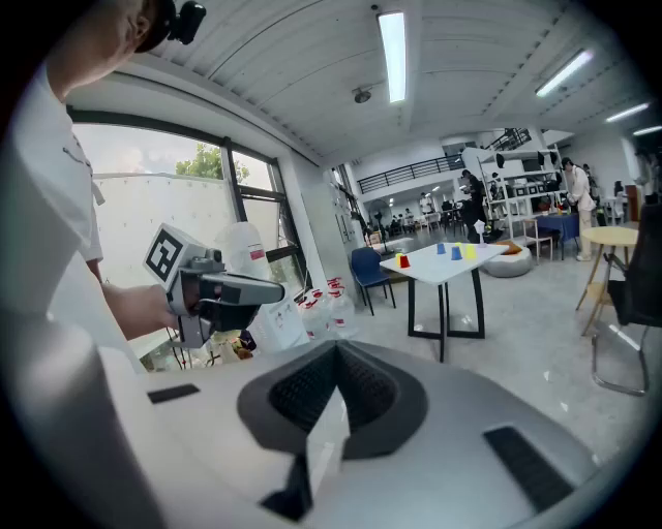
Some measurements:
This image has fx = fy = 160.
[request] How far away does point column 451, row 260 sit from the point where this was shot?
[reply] 82.7 cm
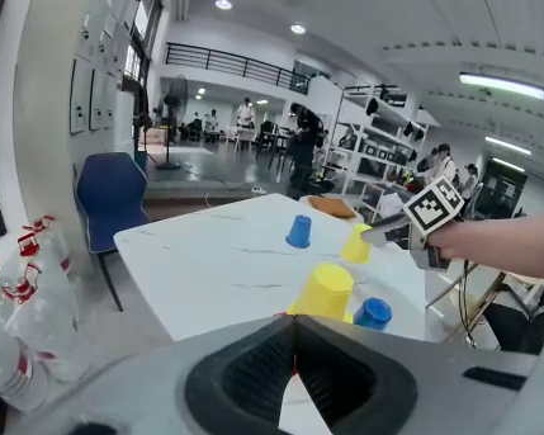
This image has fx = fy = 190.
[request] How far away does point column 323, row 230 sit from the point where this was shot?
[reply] 65.5 cm
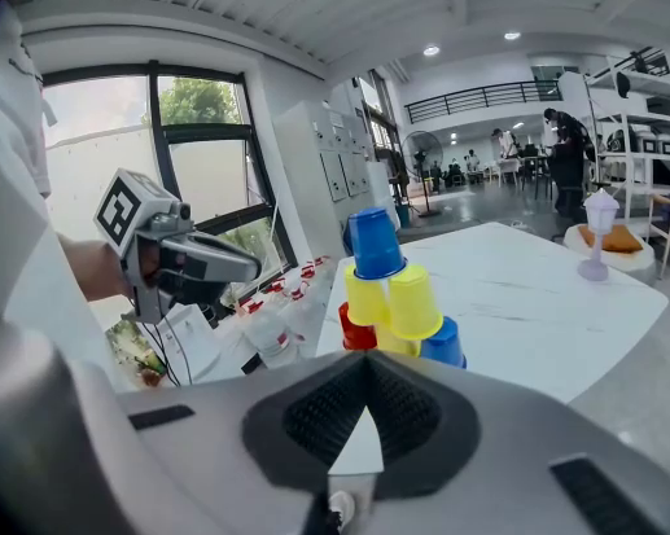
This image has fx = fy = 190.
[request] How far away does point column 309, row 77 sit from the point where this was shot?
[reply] 188.9 cm
